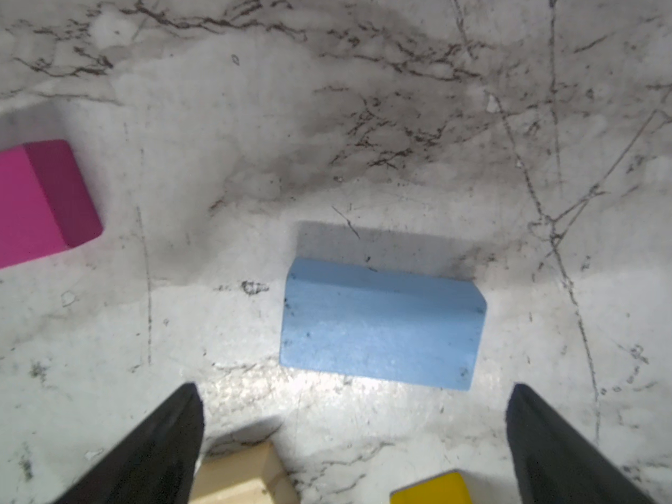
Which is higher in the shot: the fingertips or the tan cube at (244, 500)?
the fingertips

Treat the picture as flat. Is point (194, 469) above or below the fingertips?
below

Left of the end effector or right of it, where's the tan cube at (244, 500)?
left

